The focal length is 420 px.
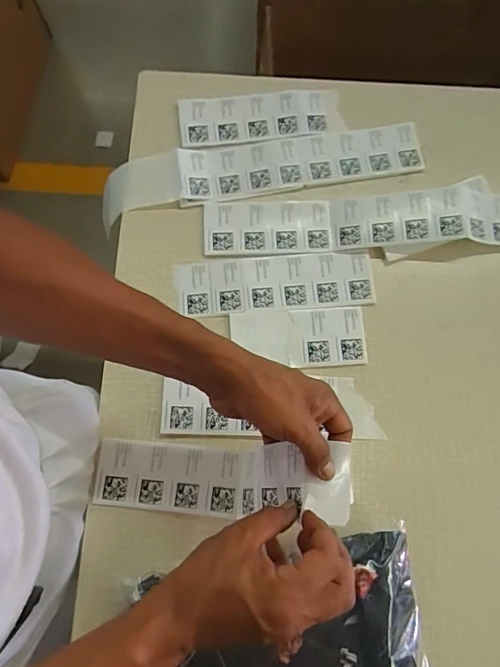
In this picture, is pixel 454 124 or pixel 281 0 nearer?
pixel 454 124

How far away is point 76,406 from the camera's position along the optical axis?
0.41 metres

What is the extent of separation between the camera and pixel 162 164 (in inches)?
20.52

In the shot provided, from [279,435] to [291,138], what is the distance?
0.39m

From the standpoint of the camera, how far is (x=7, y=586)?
25.8cm

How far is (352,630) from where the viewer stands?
36.1 centimetres

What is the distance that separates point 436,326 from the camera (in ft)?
1.61

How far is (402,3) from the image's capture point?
2.612ft

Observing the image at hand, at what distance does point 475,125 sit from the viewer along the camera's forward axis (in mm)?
563

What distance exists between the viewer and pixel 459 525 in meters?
0.43

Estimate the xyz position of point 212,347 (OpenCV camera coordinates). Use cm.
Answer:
(-2.7, 1.0, 30.3)

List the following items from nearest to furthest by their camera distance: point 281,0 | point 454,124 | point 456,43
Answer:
point 454,124
point 281,0
point 456,43

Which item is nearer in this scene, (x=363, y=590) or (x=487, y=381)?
(x=363, y=590)

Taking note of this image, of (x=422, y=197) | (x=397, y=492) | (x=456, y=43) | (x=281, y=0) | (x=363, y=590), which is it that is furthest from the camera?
(x=456, y=43)

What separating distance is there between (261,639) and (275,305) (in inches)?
12.55

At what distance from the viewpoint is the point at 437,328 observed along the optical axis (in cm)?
49.1

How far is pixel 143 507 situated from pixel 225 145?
0.43 m

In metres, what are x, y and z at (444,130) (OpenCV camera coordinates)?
(0.253, -0.263, 0.559)

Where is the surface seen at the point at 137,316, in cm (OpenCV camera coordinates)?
(-8.0, -1.2, 30.0)

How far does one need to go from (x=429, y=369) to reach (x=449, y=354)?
0.03 m

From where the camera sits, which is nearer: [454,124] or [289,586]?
[289,586]

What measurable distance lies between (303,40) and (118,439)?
0.88m

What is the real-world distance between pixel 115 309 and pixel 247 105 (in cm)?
37.6
